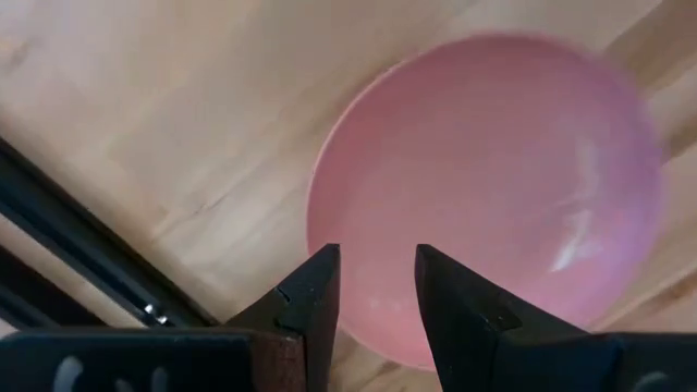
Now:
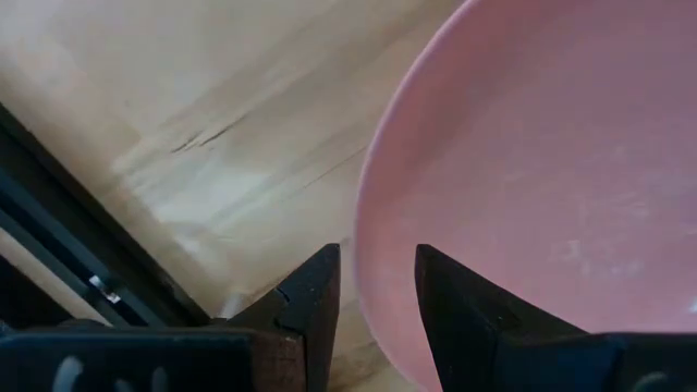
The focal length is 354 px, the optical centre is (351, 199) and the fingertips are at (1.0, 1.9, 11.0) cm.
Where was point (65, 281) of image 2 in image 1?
[129, 311]
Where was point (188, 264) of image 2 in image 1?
[208, 291]
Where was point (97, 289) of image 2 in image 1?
[150, 315]
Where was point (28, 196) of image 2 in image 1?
[103, 257]
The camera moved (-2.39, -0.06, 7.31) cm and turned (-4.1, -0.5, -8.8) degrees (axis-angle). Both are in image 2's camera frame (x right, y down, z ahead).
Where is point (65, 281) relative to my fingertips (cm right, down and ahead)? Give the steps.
In image 1: (129, 311)
Lens distortion: small
With the camera's turn undone = (129, 311) rotated by (4.1, 0.5, 8.8) degrees = (125, 249)
Shift in x = 125 − 65 = 60 px
Pixels from centre = 125 − 351 = -226 px
Depth = (focal length × move right − pixels from centre × move ahead) / shift = (354 × (-2.39) − (-226) × 7.31) / 60 = (-846.06 − (-1652.06)) / 60 = 806 / 60 = 13.4 cm
Right of the camera ≈ -11.0 cm
Down from the camera ≈ 3.1 cm
From the fingertips = (right, down, depth) − fingertips = (-11.0, 3.1, 13.4) − (1.0, 1.9, 11.0) = (-12.0, 1.2, 2.4) cm
Between the fingers? no
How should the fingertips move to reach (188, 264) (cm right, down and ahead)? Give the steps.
In image 1: (208, 291)
Lens distortion: small
With the camera's turn undone = (208, 291) rotated by (4.1, 0.5, 8.8) degrees = (203, 242)
Shift in y = 242 − 264 = -22 px
Pixels from centre = 242 − 199 = 43 px
Depth = (focal length × move down − pixels from centre × move ahead) / shift = (354 × (-0.06) − 43 × 7.31) / (-22) = (-21.24 − 314.33) / (-22) = -335.57 / (-22) = 15.3 cm
Right of the camera = (x − centre x) × depth / focal length = (188 − 351) × 15.3 / 354 = -7.0 cm
Down from the camera = (y − centre y) × depth / focal length = (264 − 199) × 15.3 / 354 = 2.8 cm
From the fingertips = (right, down, depth) − fingertips = (-7.0, 2.8, 15.3) − (1.0, 1.9, 11.0) = (-8.0, 0.9, 4.3) cm
Between the fingers? no
